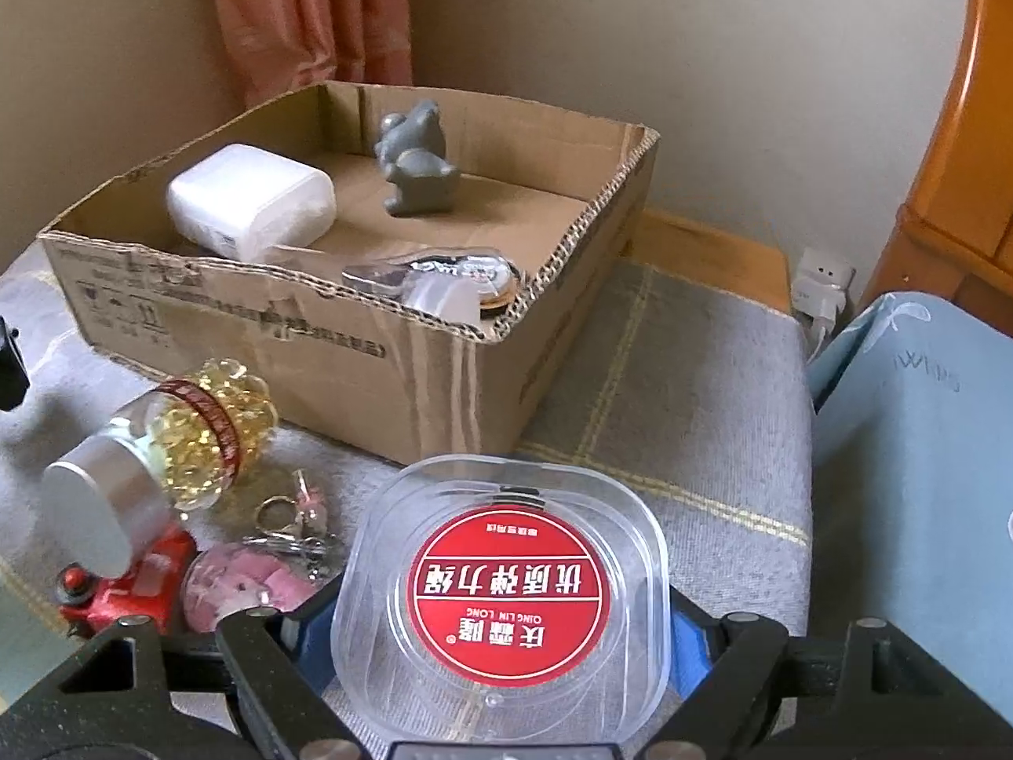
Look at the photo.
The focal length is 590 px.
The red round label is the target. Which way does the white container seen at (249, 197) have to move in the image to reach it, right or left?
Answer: right
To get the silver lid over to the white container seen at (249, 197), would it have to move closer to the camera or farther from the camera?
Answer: farther
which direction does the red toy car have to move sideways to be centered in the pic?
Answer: right
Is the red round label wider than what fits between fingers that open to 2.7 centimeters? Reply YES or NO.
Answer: YES
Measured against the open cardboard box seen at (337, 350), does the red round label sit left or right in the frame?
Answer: right
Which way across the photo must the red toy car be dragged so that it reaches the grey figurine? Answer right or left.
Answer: right
